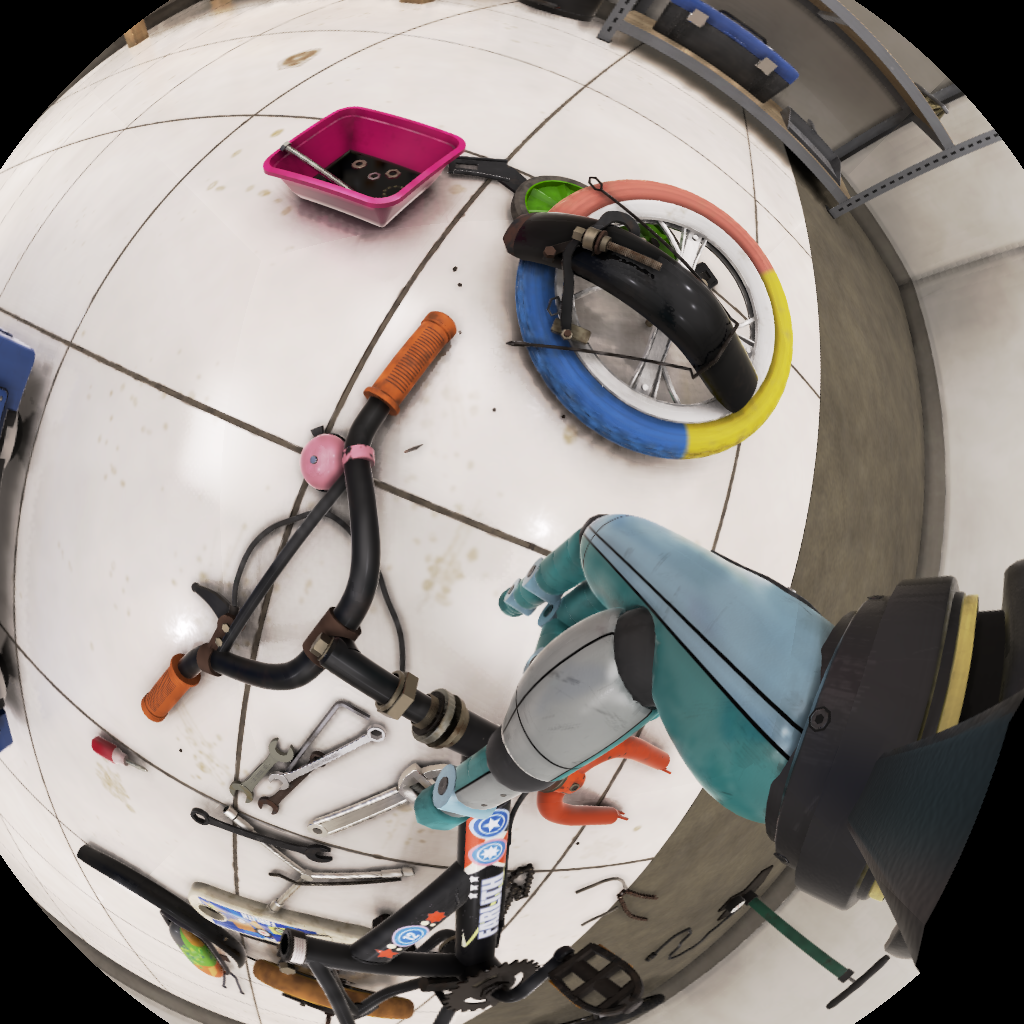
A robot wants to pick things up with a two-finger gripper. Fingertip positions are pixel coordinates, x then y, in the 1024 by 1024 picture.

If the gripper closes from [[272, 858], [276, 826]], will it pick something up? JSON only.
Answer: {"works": true}

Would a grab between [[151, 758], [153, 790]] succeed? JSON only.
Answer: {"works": false, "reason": "slips"}

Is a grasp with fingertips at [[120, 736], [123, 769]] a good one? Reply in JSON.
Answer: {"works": true}

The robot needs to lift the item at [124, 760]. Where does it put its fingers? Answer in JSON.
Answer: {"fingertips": [[107, 730], [118, 765]]}

